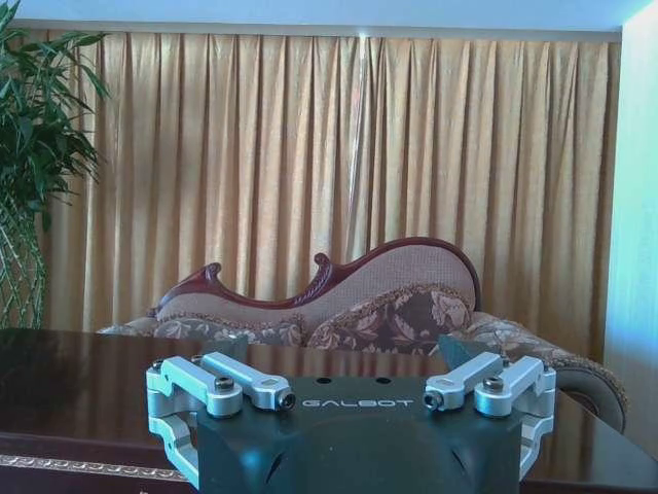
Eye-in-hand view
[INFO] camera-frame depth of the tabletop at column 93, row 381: 0.64 m
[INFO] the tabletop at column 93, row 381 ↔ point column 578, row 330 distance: 2.75 m
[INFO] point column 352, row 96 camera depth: 2.56 m
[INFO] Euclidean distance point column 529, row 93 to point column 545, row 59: 0.23 m
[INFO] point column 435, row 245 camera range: 2.02 m
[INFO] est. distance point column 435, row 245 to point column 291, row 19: 1.49 m
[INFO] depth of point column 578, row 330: 2.53 m
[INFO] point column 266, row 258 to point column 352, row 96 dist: 1.17 m
